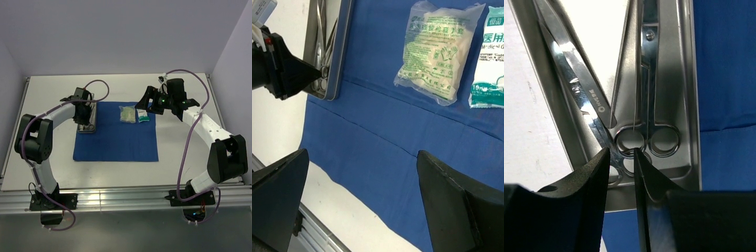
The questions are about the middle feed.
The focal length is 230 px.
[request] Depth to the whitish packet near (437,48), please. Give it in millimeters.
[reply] 260 mm or so.
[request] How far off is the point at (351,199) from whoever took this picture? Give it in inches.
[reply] 16.7 in or so.
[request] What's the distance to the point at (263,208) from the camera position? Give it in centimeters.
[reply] The camera is 8.6 cm from the point at (263,208).
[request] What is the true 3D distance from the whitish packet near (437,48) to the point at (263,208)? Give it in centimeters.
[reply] My estimate is 24.0 cm.
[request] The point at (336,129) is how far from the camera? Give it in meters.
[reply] 0.431 m or so.
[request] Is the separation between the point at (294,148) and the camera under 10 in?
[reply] No.
